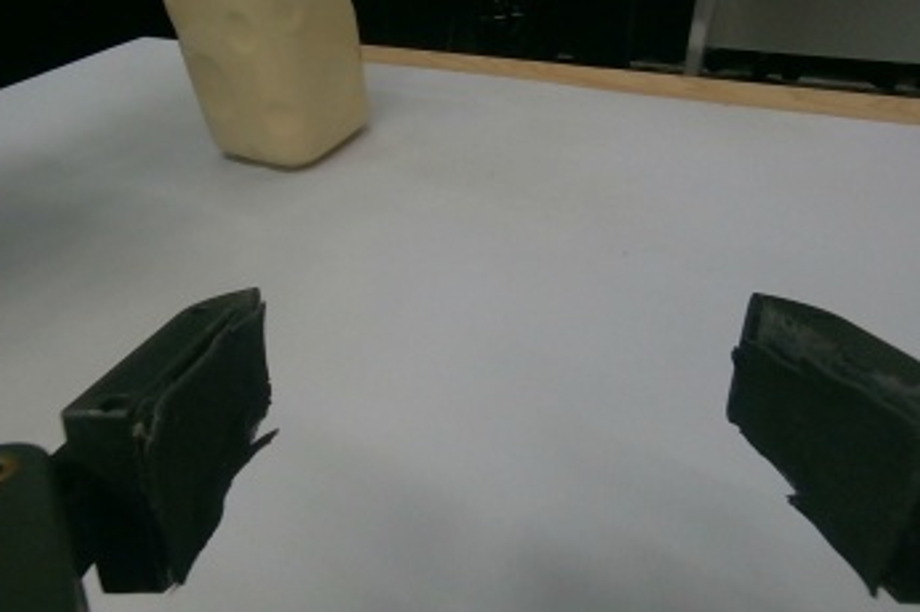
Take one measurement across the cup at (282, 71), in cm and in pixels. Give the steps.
Physical size ≈ 10.1 cm
Endpoints: (187, 71), (362, 71)
Size in the image = 362 − 187 = 175 px
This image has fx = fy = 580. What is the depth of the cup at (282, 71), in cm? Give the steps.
Distance from the camera = focal length × physical size ÷ size in the image = 580 × 10.1 ÷ 175 = 33.5 cm
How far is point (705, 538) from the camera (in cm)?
15.9
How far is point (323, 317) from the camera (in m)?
0.244
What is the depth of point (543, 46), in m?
1.934
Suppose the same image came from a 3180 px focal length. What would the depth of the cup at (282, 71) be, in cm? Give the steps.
Distance from the camera = focal length × physical size ÷ size in the image = 3180 × 10.1 ÷ 175 = 183.5 cm
